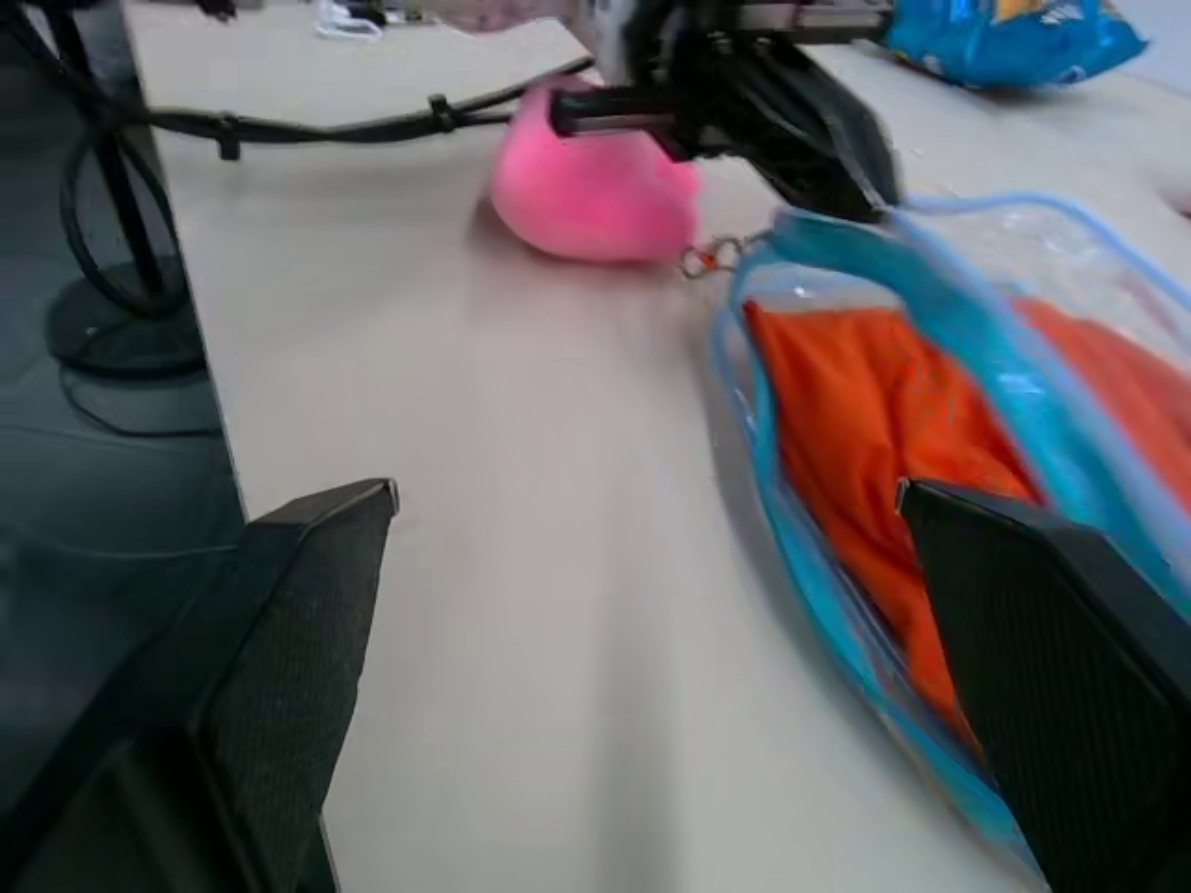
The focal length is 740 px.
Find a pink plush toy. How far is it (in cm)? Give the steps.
Pixel: (605, 199)
Opposite edges: (510, 127), (674, 256)
Apparent size = √((674 − 510)² + (256 − 127)²) = 209 px
Physical size ≈ 8.2 cm
Distance from the camera = focal length × physical size / apparent size = 740 × 8.2 / 209 = 29.0 cm
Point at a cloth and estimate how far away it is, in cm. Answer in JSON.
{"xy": [879, 410], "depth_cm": 21.2}
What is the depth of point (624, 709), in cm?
17.7
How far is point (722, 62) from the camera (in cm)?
21.5
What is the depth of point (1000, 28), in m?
0.527
